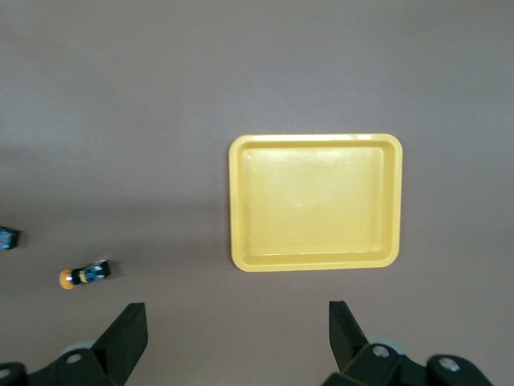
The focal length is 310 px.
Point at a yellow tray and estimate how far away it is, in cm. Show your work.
Pixel: (315, 201)
Opposite edges: (230, 203), (401, 202)
Size in the image = √((401 - 230)² + (203 - 202)²) = 171 px
Real size ≈ 33.5 cm
Depth = focal length × real size / size in the image = 310 × 33.5 / 171 = 60.7 cm
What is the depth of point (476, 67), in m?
0.61
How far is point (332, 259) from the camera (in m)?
0.62
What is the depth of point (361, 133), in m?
0.61
